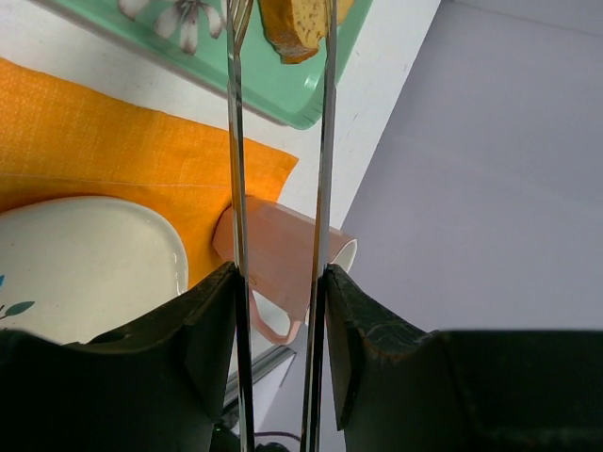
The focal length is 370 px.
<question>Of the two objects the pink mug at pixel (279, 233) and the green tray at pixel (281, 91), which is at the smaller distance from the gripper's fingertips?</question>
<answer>The pink mug</answer>
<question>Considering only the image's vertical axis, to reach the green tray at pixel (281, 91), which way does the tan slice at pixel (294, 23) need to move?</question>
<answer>Down</answer>
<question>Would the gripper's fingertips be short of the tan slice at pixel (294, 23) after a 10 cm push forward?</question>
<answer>Yes</answer>
